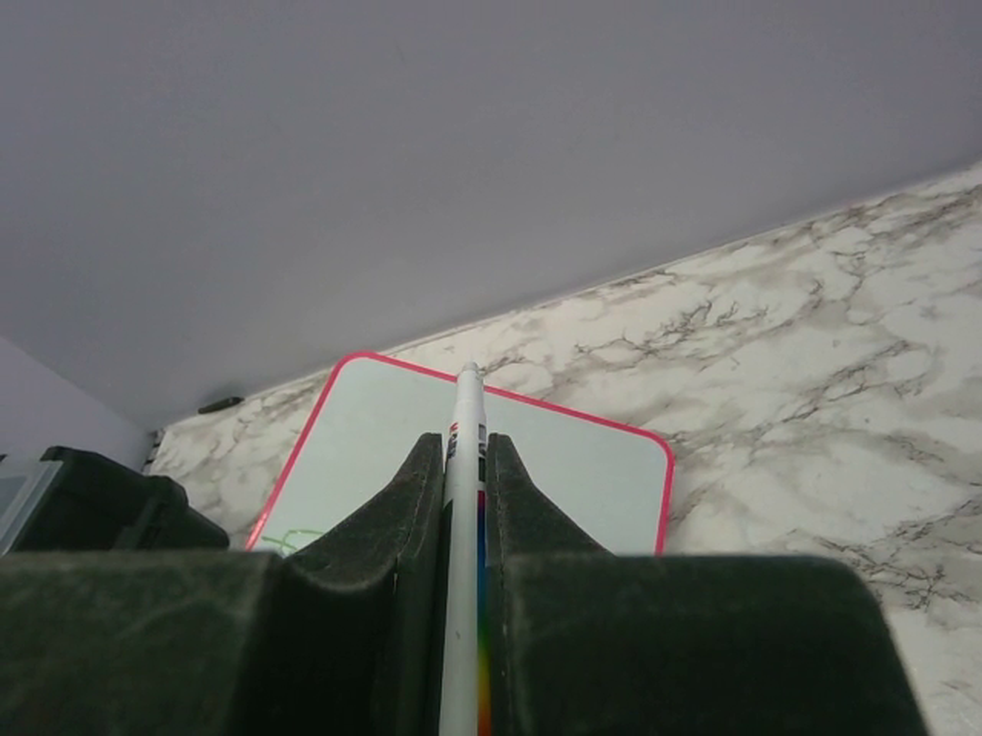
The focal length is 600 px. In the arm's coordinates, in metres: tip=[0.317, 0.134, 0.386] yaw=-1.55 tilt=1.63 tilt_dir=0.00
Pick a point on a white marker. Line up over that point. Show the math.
White marker: at (465, 407)
Where the gripper would land: (470, 450)
Error right in the picture: about -0.003 m
Error up in the picture: about 0.018 m
Picture right, in the arm's axes = (cos(yaw), sin(yaw)) = (cos(-1.55), sin(-1.55)) = (0.021, -1.000)
Picture up, in the arm's axes = (-sin(yaw), cos(yaw)) = (1.000, 0.021)
Move = error right * picture right + error up * picture up = -0.003 * (0.021, -1.000) + 0.018 * (1.000, 0.021) = (0.018, 0.003) m
Target = tip + move = (0.317, 0.134) + (0.018, 0.003) = (0.335, 0.137) m
Distance to move = sqrt(0.018^2 + 0.003^2) = 0.018 m
Already lined up (within 0.02 m)? 0.018 < 0.02, so yes
